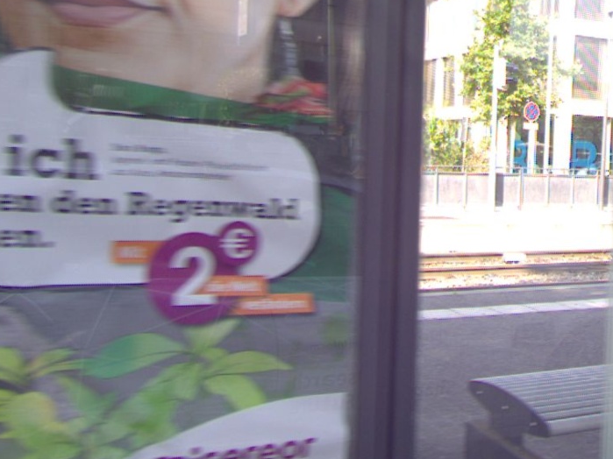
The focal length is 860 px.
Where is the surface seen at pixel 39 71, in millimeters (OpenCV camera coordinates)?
(-500, -300, 1842)

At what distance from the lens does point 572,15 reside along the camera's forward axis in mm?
39502

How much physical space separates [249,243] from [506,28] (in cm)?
3079

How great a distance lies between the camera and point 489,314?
19.1ft

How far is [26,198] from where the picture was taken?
1.86 meters

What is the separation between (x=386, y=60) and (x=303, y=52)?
18 cm

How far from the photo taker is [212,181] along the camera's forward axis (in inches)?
77.5

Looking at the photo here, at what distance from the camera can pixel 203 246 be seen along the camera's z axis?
6.47ft

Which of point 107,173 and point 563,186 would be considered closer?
point 107,173

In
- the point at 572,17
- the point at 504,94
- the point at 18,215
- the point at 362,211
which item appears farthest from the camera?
the point at 572,17

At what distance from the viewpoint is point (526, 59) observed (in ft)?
99.7

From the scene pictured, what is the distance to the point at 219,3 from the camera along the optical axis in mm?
1961

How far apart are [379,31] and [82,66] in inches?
24.2

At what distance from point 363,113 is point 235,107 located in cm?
28

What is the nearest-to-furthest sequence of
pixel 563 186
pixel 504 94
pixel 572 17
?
pixel 563 186 < pixel 504 94 < pixel 572 17

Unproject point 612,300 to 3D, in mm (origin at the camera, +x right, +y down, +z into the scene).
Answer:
(2307, 538, 6283)

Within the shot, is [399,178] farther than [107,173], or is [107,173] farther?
[399,178]

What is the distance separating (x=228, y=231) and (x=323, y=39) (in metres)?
0.46

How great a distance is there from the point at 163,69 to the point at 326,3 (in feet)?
1.25

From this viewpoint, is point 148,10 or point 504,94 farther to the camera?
point 504,94

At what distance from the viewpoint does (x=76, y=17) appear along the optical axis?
1873mm

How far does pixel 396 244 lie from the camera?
6.81ft

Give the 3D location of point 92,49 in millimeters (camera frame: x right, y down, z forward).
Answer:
(-415, -353, 1878)
